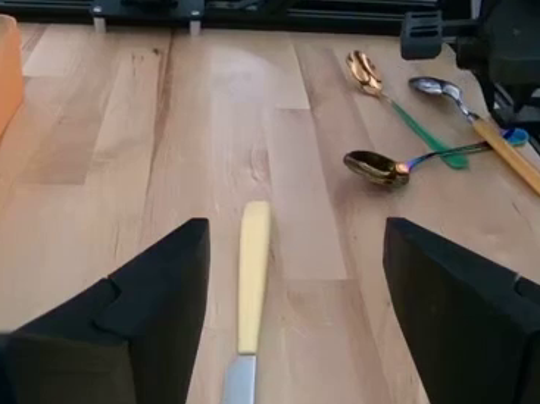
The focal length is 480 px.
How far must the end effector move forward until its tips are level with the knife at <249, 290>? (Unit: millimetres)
About 139 millimetres along the axis.
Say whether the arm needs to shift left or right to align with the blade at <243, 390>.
For the blade at <243, 390>, it's left.
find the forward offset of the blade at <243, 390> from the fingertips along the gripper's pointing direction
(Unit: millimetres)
Something like 89 millimetres.
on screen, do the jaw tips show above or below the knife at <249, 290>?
The jaw tips appear above the knife at <249, 290> in the frame.
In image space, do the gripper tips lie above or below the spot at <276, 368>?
In the image, the gripper tips are above the spot at <276, 368>.
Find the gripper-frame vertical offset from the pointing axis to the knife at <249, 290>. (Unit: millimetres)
It's 111 millimetres down in the gripper's frame.
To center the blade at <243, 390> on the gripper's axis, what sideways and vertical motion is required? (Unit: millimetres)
It's 17 millimetres left and 136 millimetres down.
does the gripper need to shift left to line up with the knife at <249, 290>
Yes.
